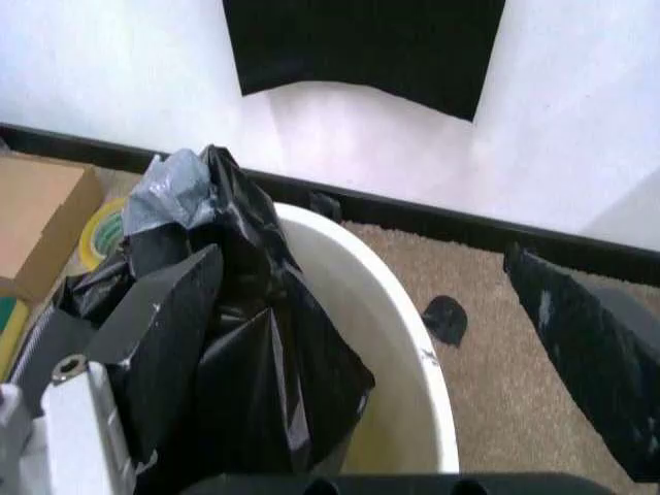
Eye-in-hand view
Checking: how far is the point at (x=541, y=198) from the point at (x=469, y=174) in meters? 0.105 m
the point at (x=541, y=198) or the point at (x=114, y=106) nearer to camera the point at (x=541, y=198)
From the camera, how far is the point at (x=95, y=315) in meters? 0.214 m
